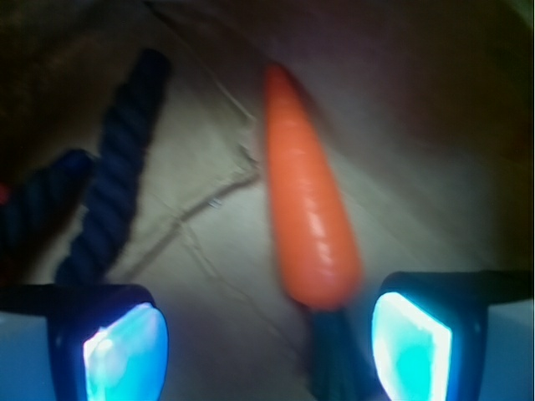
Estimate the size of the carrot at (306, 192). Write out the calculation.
Physical span ~ 9.5 cm
Edges: (282, 68), (329, 310)
Span in the image = sqrt((329 - 282)**2 + (310 - 68)**2) = 247 px
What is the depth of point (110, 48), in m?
0.12
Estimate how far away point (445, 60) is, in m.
0.08
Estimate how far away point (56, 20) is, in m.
0.10
